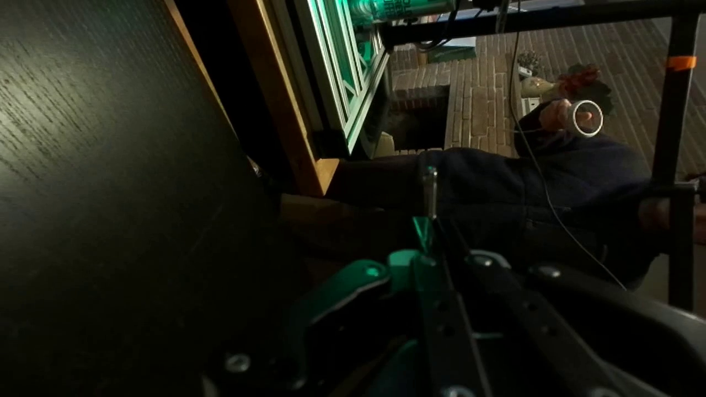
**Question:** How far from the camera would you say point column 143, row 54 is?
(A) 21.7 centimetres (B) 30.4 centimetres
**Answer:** B

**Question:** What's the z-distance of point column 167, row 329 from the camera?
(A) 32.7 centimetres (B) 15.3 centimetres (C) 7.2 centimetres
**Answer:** A

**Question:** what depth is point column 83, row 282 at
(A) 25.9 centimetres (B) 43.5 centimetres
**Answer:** A

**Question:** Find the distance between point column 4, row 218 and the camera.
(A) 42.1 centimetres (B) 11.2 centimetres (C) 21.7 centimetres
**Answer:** C

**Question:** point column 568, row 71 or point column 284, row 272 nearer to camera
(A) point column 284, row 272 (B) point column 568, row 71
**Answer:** A

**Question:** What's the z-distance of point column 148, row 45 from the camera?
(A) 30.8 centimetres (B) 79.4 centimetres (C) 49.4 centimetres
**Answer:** A

